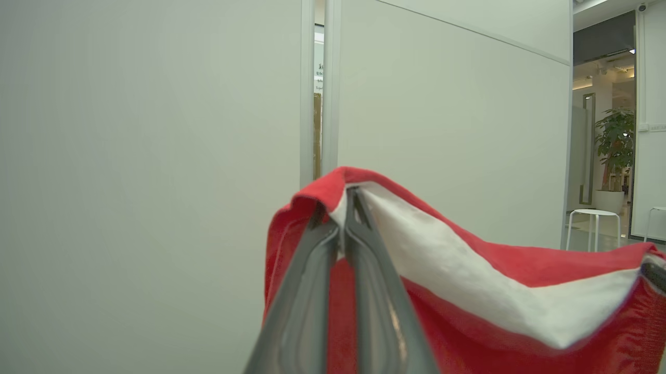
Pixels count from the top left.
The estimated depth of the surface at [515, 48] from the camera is 77.0 cm.
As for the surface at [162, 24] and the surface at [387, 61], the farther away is the surface at [387, 61].
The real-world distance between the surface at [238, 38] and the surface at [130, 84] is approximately 21.9 cm.
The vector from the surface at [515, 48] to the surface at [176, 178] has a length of 99.9 cm.
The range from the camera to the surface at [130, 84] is 44.8 cm.
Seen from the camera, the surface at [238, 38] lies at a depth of 51.3 cm.
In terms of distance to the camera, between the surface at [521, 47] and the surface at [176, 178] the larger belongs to the surface at [521, 47].
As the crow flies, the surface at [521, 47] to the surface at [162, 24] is 97.0 cm.
